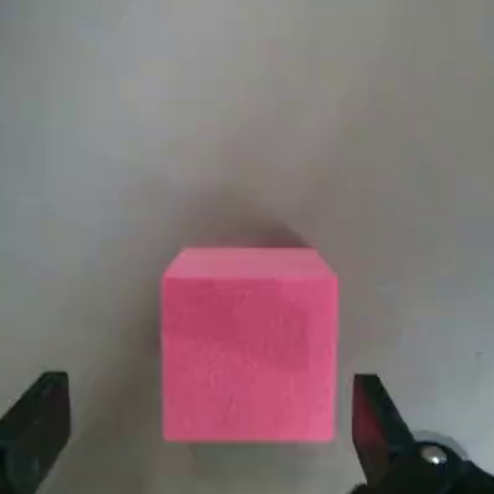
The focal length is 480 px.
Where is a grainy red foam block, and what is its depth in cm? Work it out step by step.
Location: (250, 314)
Edges: (162, 345), (336, 345)
Span in pixels = 336 - 162 = 174 px
Physical span ~ 5.5 cm
Distance = focal length * physical span / span in pixels = 480 * 5.5 / 174 = 15.2 cm
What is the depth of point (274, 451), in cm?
23.0
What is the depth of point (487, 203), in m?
0.22
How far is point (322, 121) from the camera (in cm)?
21.3
